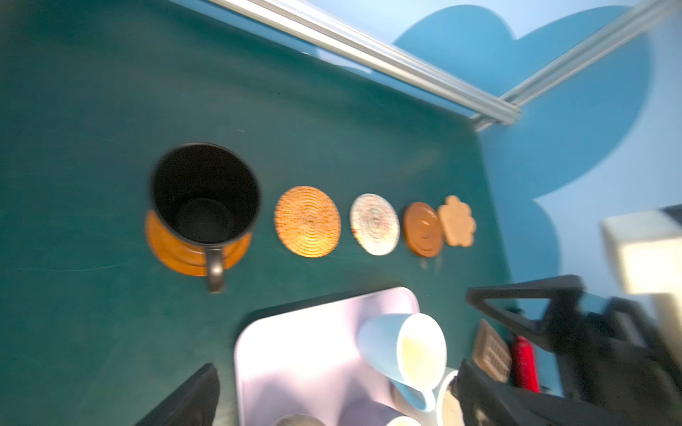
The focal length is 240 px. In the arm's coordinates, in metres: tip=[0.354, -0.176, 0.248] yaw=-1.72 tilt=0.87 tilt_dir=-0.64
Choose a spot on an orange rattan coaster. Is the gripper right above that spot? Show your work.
Orange rattan coaster: at (183, 256)
Where the gripper would land: (239, 328)
Error right in the picture ≈ -0.069 m
Error up in the picture ≈ 0.075 m
Picture right, in the arm's axes = (cos(yaw), sin(yaw)) = (cos(-1.72), sin(-1.72)) = (-0.149, -0.989)
Picture up, in the arm's axes = (-sin(yaw), cos(yaw)) = (0.989, -0.149)
Move = error right · picture right + error up · picture up = -0.069 · (-0.149, -0.989) + 0.075 · (0.989, -0.149) = (0.084, 0.057) m
New position = tip + move = (0.354, -0.176) + (0.084, 0.057) = (0.438, -0.119) m
Distance to move = √(0.084² + 0.057²) = 0.102 m
Lined up (within 0.02 m)? 0.102 ≥ 0.02, so no
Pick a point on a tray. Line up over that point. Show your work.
Tray: at (302, 371)
Where the gripper would land: (239, 328)
Error right in the picture ≈ 0.083 m
Error up in the picture ≈ -0.054 m
Picture right, in the arm's axes = (cos(yaw), sin(yaw)) = (cos(-1.72), sin(-1.72)) = (-0.149, -0.989)
Picture up, in the arm's axes = (-sin(yaw), cos(yaw)) = (0.989, -0.149)
Move = error right · picture right + error up · picture up = 0.083 · (-0.149, -0.989) + (-0.054) · (0.989, -0.149) = (-0.066, -0.074) m
New position = tip + move = (0.354, -0.176) + (-0.066, -0.074) = (0.288, -0.250) m
Distance to move = √((-0.066)² + (-0.074)²) = 0.099 m
Lined up to begin with (within 0.02 m)? 0.099 ≥ 0.02, so no
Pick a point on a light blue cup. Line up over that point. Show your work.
Light blue cup: at (415, 369)
Where the gripper would land: (239, 328)
Error right in the picture ≈ 0.213 m
Error up in the picture ≈ -0.052 m
Picture right, in the arm's axes = (cos(yaw), sin(yaw)) = (cos(-1.72), sin(-1.72)) = (-0.149, -0.989)
Picture up, in the arm's axes = (-sin(yaw), cos(yaw)) = (0.989, -0.149)
Move = error right · picture right + error up · picture up = 0.213 · (-0.149, -0.989) + (-0.052) · (0.989, -0.149) = (-0.083, -0.203) m
New position = tip + move = (0.354, -0.176) + (-0.083, -0.203) = (0.271, -0.379) m
Distance to move = √((-0.083)² + (-0.203)²) = 0.219 m
Lined up to begin with (within 0.02 m)? 0.219 ≥ 0.02, so no
